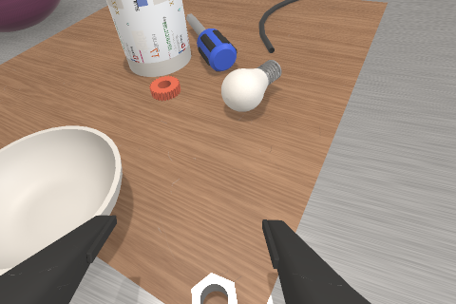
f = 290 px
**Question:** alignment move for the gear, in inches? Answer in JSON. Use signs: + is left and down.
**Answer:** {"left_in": 1.3, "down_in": -1.6}

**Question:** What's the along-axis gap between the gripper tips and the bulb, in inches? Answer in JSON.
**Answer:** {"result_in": 3.8}

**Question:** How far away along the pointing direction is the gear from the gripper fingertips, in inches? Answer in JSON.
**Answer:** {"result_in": 5.2}

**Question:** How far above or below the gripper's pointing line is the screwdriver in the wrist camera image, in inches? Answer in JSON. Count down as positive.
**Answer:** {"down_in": -3.1}

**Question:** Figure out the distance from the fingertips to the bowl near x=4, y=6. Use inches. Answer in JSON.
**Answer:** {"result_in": 14.4}

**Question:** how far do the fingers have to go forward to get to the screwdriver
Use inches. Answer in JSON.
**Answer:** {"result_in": 6.0}

